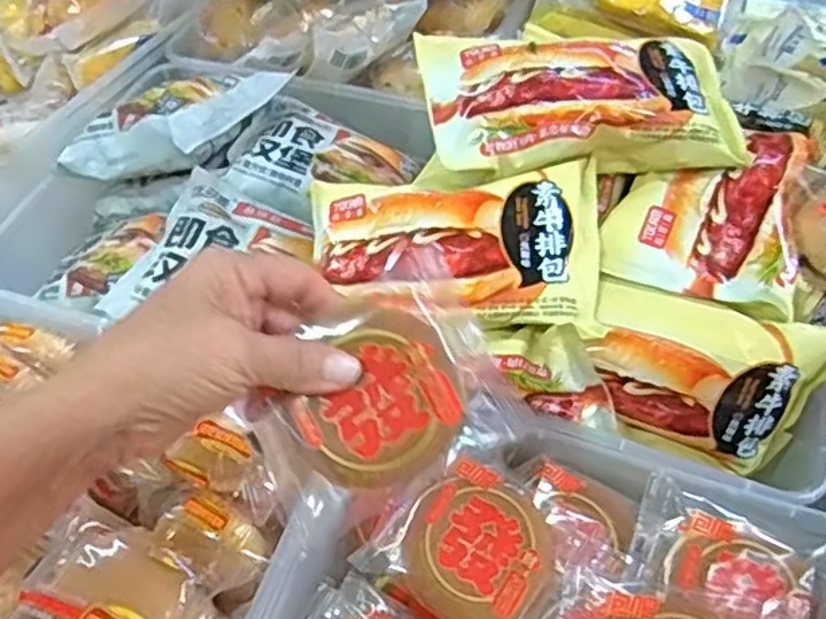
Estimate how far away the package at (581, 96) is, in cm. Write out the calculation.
Endpoints: (428, 108), (734, 112)
Real size ≈ 18.2 cm
Size in pixels = √((734 - 428)² + (112 - 108)²) = 306 px
Focal length ≈ 760 px
Depth = focal length × real size / size in pixels = 760 × 18.2 / 306 = 45.2 cm
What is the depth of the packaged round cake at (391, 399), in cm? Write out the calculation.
Endpoints: (267, 465), (483, 340)
Real size ≈ 10.5 cm
Size in pixels = √((483 - 267)² + (465 - 340)²) = 250 px
Depth = focal length × real size / size in pixels = 760 × 10.5 / 250 = 31.9 cm
